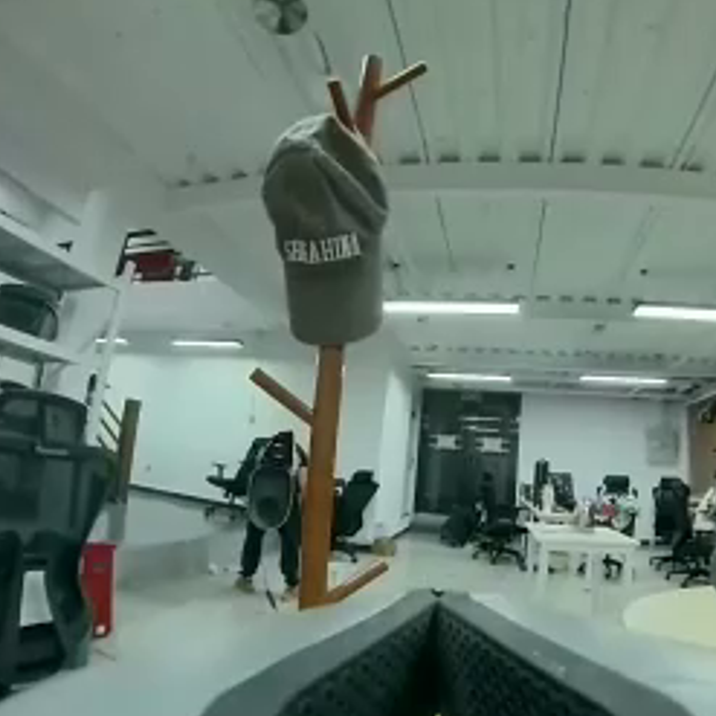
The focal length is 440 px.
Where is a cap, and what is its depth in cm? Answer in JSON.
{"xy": [323, 189], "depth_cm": 43.4}
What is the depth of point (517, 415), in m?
5.488
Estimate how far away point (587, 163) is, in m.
2.261
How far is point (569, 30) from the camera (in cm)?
147.4
